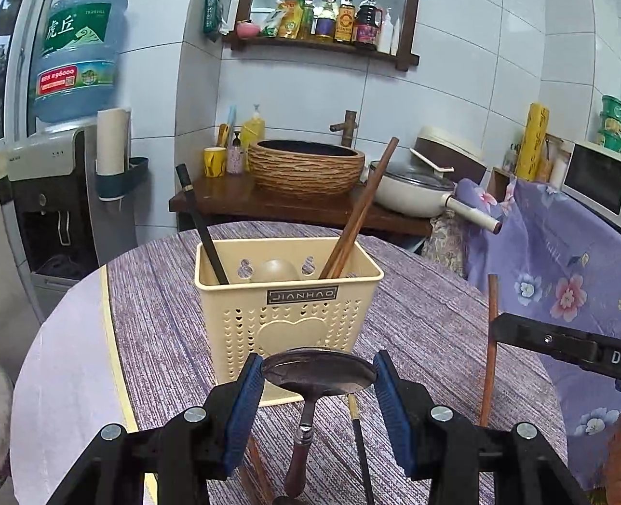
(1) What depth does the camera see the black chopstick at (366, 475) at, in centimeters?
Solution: 20.3cm
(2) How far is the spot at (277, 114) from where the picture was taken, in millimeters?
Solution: 1092mm
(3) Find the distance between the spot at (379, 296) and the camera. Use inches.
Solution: 18.3in
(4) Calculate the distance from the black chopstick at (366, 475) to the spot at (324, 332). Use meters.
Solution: 0.139m
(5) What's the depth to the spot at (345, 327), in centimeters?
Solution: 24.0cm
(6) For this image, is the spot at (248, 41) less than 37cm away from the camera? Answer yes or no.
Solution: no
